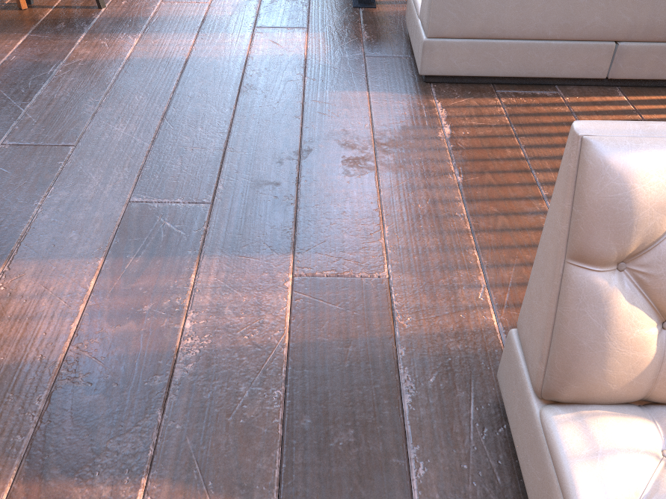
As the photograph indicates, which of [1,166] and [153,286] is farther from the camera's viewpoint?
[1,166]

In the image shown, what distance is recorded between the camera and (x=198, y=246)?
7.59ft

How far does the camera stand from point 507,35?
3172 mm

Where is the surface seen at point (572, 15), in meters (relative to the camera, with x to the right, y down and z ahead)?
(1.14, -1.12, 3.11)

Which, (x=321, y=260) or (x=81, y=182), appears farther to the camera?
(x=81, y=182)

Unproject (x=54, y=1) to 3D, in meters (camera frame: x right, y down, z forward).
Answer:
(-1.79, -1.60, 4.15)

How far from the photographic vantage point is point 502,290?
218 cm

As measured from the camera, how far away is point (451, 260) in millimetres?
2292

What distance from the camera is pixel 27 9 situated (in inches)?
159

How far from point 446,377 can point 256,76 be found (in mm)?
2062

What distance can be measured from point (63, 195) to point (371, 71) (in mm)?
1715

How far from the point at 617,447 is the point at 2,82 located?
3.16 meters

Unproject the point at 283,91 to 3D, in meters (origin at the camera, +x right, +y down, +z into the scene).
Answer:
(-0.25, -0.79, 3.25)

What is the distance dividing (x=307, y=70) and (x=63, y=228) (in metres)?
1.61

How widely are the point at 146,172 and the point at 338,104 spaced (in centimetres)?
100

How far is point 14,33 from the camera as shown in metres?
3.72

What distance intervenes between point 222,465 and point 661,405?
1036mm

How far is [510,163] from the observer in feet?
9.13

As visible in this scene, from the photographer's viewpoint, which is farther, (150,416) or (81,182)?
(81,182)

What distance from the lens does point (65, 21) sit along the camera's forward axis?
3.89m

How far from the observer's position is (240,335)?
2.00 meters

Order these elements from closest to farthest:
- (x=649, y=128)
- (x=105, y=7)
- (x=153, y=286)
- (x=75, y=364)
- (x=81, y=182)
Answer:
(x=649, y=128) → (x=75, y=364) → (x=153, y=286) → (x=81, y=182) → (x=105, y=7)

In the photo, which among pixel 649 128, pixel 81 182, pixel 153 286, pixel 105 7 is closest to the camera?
pixel 649 128
